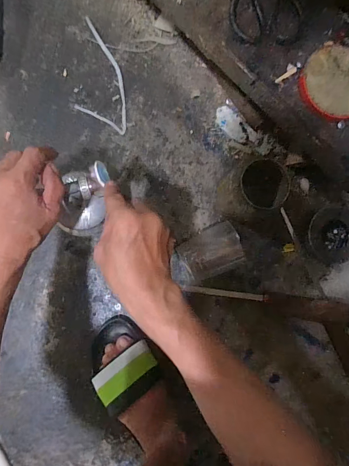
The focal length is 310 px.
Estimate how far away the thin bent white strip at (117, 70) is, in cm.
57.2
